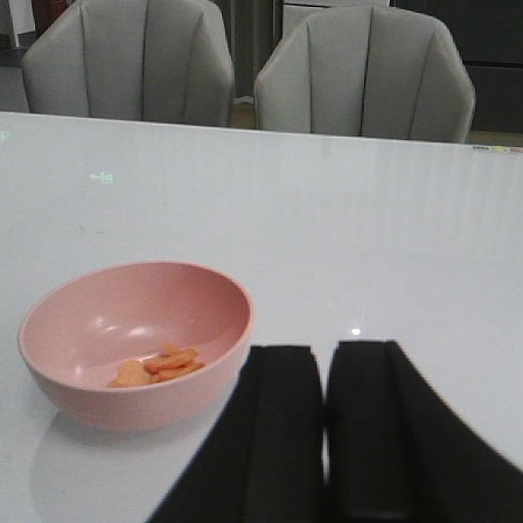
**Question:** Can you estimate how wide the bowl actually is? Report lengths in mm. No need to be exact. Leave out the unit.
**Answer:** 126

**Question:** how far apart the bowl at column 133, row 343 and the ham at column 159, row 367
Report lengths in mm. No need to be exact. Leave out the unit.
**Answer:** 32

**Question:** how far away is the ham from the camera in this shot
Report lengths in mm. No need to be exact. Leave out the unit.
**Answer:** 358

